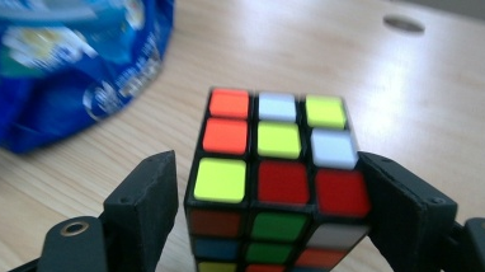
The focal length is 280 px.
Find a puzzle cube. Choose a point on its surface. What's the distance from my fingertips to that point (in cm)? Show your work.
Where the fingertips would meet: at (263, 168), depth ≈ 11.2 cm
Puzzle cube: at (277, 204), depth ≈ 7.0 cm
Forward = object depth − fingertip depth = 7.0 − 11.2 = -4.2 cm
Right of the fingertips ≈ 0.0 cm
Down from the fingertips ≈ 0.7 cm
Straight-line distance = √(forward² + right² + down²) = √((-4.2)² + 0.0² + 0.7²) = 4.3 cm
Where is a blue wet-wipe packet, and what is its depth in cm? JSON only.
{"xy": [69, 54], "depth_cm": 16.5}
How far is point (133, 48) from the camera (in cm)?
20.5
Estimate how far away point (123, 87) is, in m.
0.190
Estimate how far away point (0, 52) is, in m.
0.151
